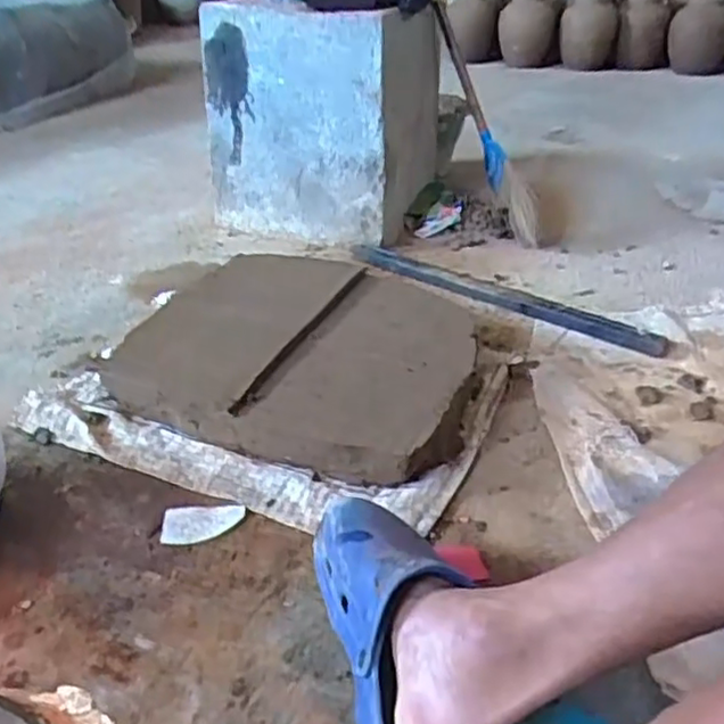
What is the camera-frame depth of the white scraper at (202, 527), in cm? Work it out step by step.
Edge pixels: (162, 521), (243, 518)
True size across the line of sight ≈ 8.3 cm
Size in the image = √((243 − 162)² + (521 − 518)²) = 81 px
Focal length ≈ 760 px
Distance = focal length × true size ÷ size in the image = 760 × 8.3 ÷ 81 = 77.9 cm
